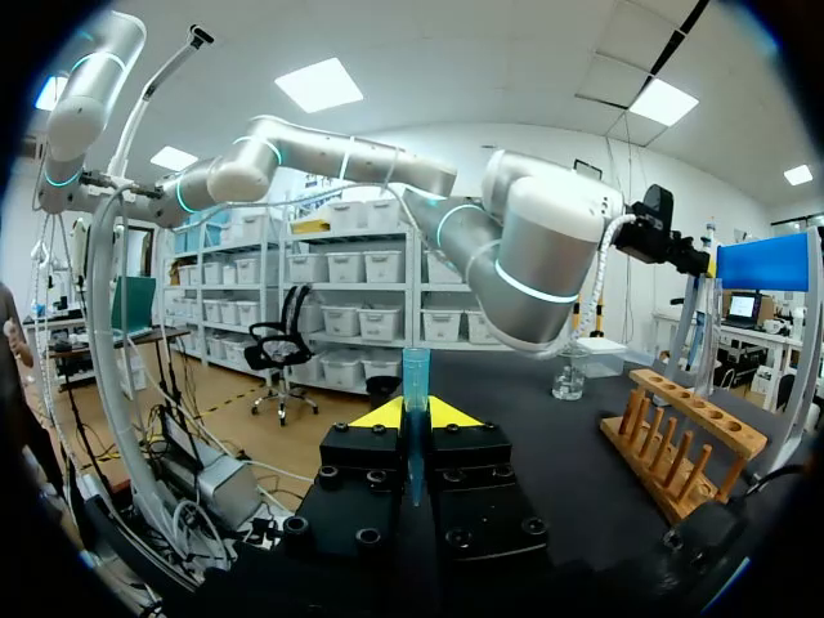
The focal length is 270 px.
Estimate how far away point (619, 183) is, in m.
2.03
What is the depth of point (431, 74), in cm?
161.4
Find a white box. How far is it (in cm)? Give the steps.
Location: (384, 264)
Opposite edges: (366, 266), (403, 266)
Apparent size = 403 - 366 = 37 px
Actual size ≈ 28.5 cm
Depth = focal length · actual size / apparent size = 270 · 28.5 / 37 = 208.0 cm
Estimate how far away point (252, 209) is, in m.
2.75
